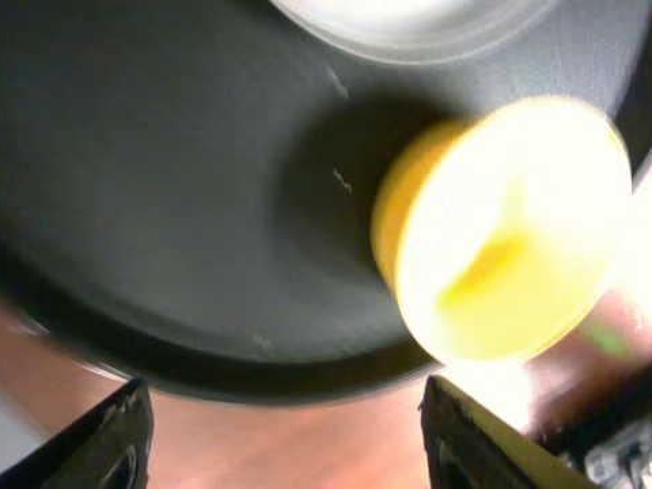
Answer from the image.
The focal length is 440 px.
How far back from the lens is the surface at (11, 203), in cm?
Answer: About 16.7 centimeters from the camera.
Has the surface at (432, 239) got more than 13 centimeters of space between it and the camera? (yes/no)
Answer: yes
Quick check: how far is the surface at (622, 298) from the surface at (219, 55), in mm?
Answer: Somewhere around 314 millimeters.
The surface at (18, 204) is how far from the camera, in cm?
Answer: It's about 16.8 centimeters away.
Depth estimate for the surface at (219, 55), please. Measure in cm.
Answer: Its depth is about 17.7 centimeters.
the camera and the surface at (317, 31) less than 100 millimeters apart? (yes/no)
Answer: no
